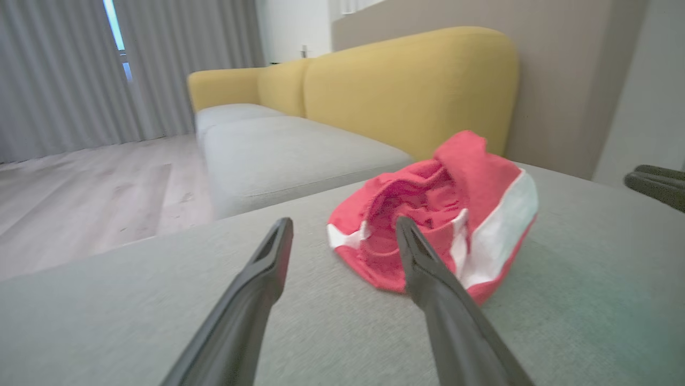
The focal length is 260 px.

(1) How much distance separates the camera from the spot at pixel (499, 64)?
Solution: 720 mm.
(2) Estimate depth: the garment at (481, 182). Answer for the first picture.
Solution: 209 mm.
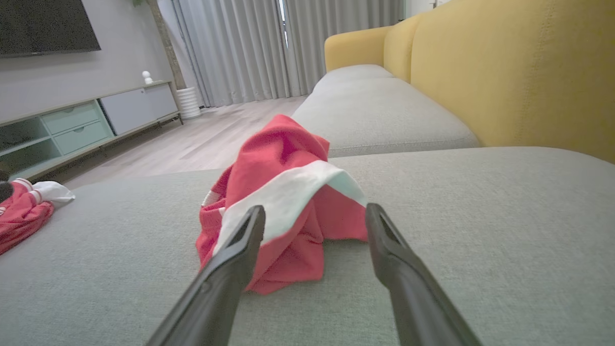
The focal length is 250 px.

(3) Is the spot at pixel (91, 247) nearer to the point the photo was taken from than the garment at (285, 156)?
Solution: No.
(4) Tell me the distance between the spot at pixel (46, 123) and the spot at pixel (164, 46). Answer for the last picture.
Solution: 1817 mm.
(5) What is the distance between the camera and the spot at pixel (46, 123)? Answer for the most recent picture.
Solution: 1663 mm.
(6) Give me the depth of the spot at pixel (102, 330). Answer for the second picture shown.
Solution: 197 mm.
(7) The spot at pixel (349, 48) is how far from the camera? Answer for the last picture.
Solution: 2625 mm.
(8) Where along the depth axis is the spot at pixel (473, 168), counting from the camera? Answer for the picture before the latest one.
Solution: 213 mm.
